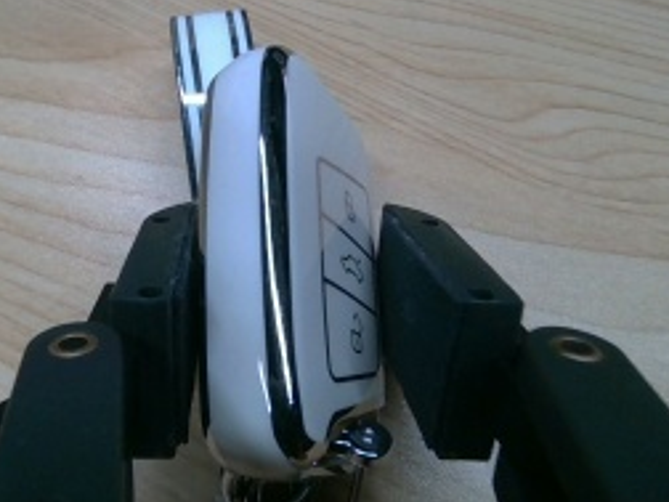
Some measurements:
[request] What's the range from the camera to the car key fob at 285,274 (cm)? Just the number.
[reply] 7.6
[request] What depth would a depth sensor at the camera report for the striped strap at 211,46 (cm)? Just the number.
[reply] 11.2
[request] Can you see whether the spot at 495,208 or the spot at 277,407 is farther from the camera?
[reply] spot at 495,208
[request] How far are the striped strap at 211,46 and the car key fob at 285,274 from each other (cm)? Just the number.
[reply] 5.9
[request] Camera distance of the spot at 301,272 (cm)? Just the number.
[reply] 7.8
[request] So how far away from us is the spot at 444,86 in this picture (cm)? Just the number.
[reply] 14.5
